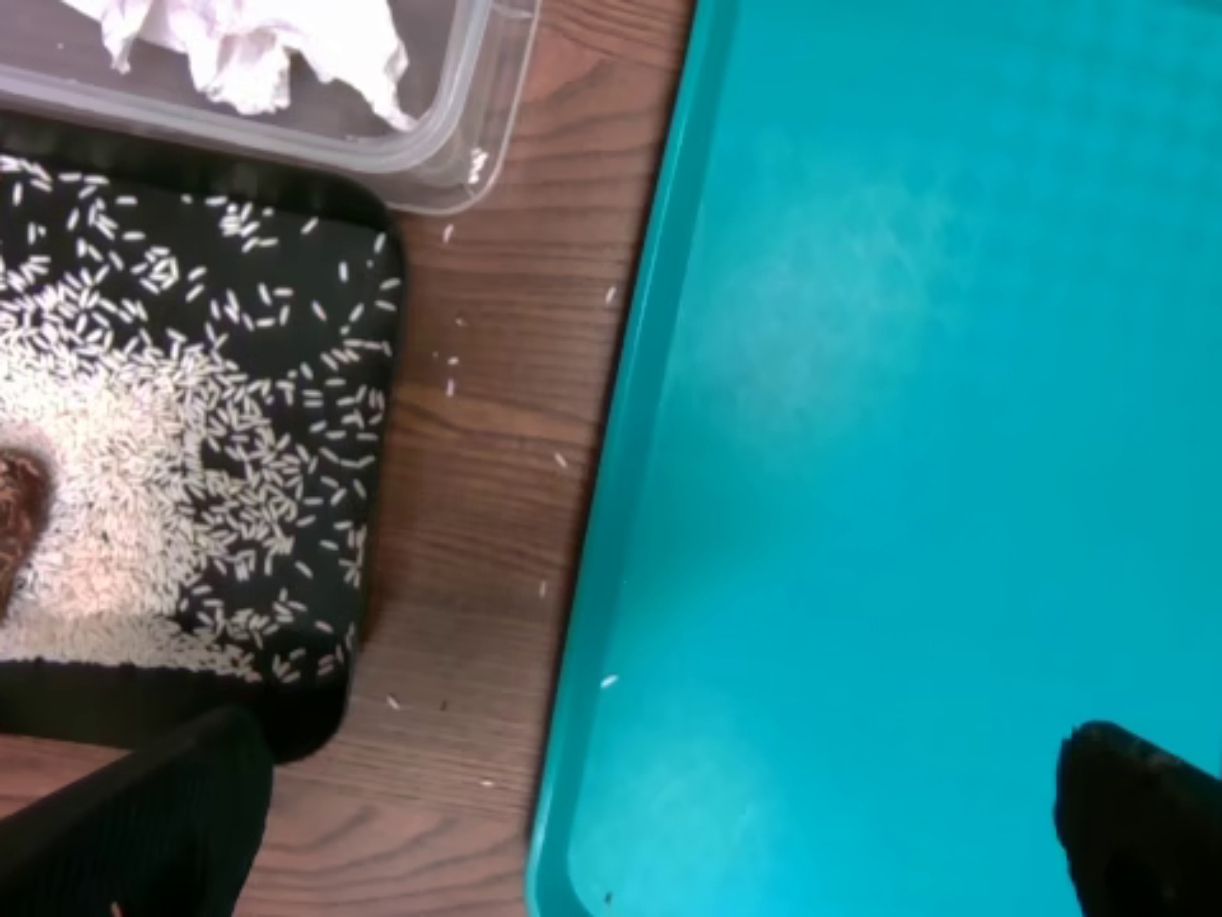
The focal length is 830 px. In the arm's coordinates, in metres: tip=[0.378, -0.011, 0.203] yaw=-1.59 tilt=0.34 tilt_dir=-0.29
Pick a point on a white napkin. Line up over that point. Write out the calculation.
White napkin: at (232, 54)
Where the gripper would land: (609, 484)
Error right in the image ~ -0.113 m
Error up in the image ~ 0.133 m
Image right, in the arm's axes = (cos(yaw), sin(yaw)) = (cos(-1.59), sin(-1.59)) = (-0.019, -1.000)
Image up, in the arm's axes = (-sin(yaw), cos(yaw)) = (1.000, -0.019)
Move = error right * image right + error up * image up = -0.113 * (-0.019, -1.000) + 0.133 * (1.000, -0.019) = (0.135, 0.110) m
Goal = tip + move = (0.378, -0.011) + (0.135, 0.110) = (0.513, 0.099) m
Distance to move = sqrt(0.135**2 + 0.110**2) = 0.174 m
Lined up before moving (within 0.02 m)? 0.174 >= 0.02, so no
